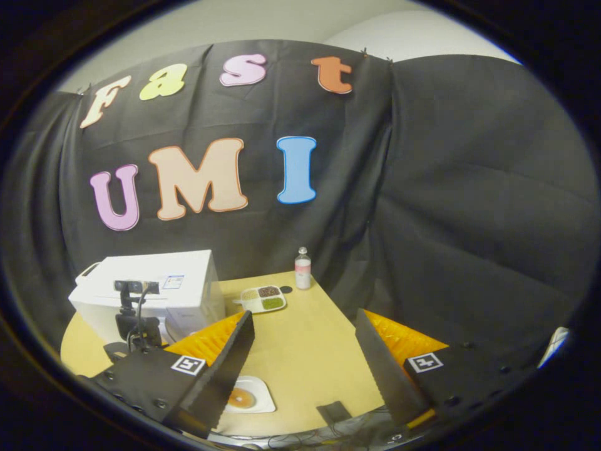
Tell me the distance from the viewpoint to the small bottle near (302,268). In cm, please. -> 70.9 cm.
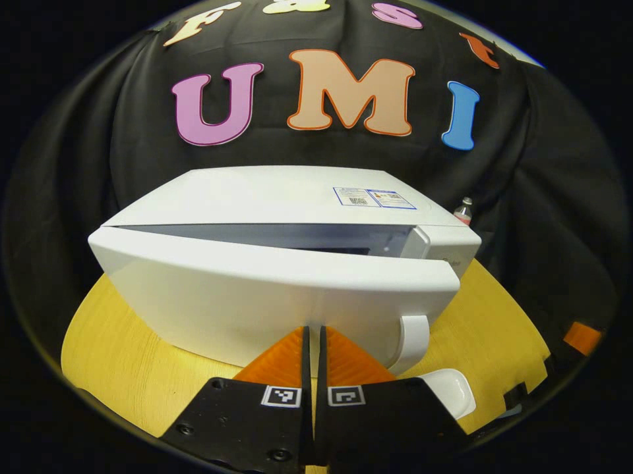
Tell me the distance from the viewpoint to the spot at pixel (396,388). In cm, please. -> 5.9 cm.
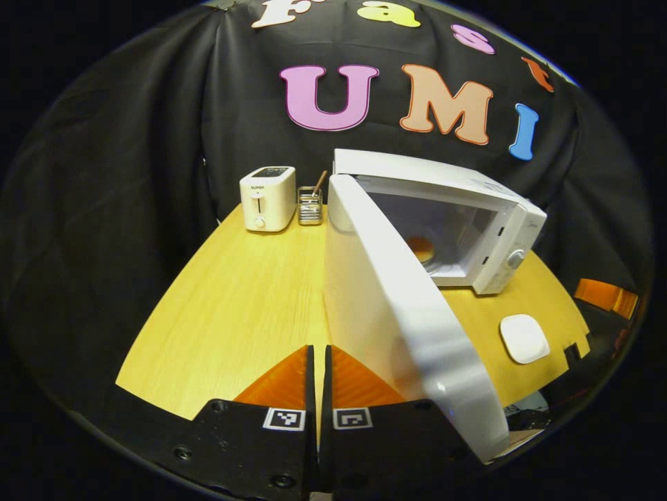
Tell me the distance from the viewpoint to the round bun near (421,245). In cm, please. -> 45.1 cm.
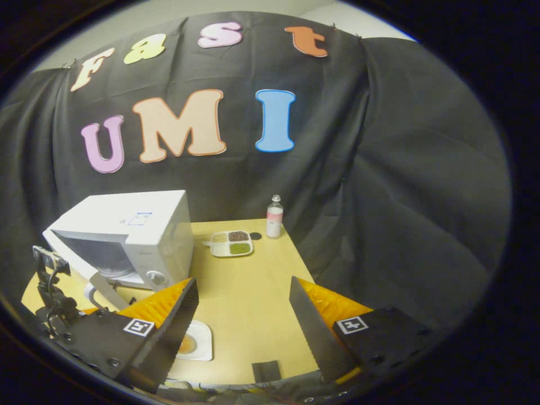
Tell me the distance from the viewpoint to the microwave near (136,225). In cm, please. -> 32.4 cm.
